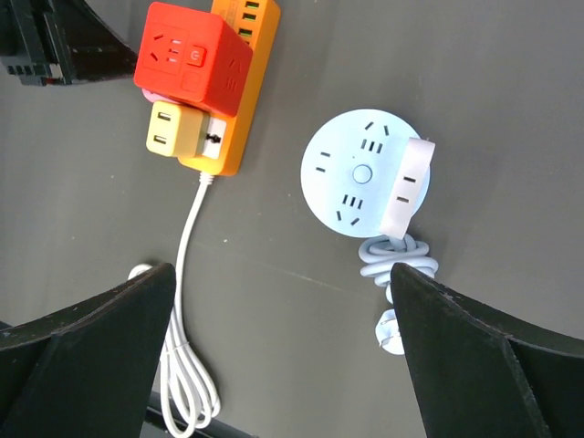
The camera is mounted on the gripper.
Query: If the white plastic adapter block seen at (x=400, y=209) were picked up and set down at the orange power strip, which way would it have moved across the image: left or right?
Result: Left.
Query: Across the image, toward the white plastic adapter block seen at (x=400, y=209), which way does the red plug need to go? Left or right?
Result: Right.
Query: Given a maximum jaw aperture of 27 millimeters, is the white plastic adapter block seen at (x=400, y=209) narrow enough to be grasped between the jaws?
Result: Yes.
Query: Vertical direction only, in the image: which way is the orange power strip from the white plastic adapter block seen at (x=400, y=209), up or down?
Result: Up.
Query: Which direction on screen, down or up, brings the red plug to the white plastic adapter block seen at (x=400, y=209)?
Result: Down.
